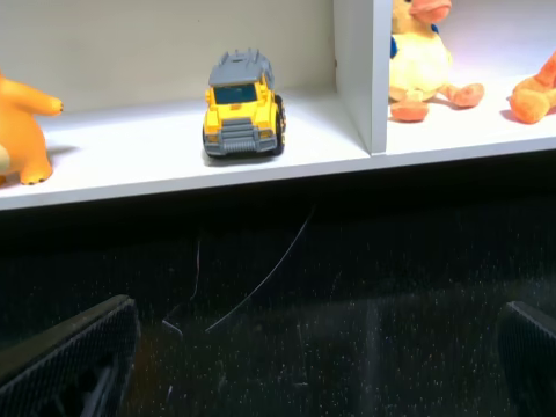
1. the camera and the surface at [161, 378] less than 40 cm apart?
Yep
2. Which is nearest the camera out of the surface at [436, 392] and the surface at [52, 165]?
surface at [436, 392]
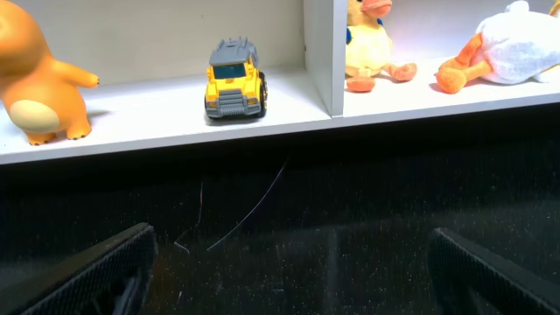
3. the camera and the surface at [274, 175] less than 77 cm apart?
Yep
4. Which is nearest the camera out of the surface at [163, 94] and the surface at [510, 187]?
surface at [510, 187]
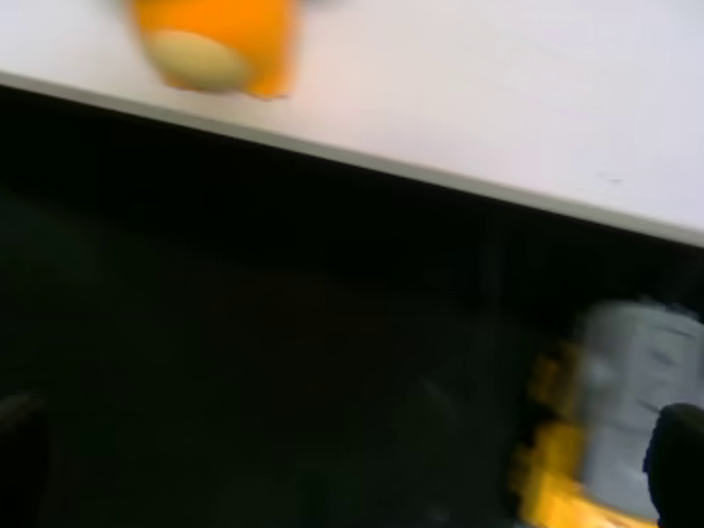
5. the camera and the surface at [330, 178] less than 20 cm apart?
Nope
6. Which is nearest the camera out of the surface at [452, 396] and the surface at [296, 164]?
surface at [452, 396]
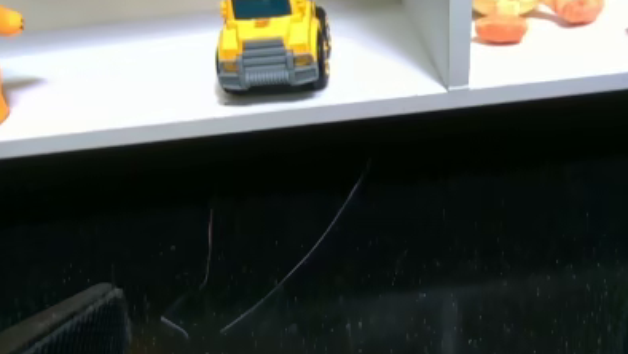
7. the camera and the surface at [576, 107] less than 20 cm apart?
Nope
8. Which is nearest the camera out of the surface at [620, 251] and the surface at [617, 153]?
surface at [620, 251]
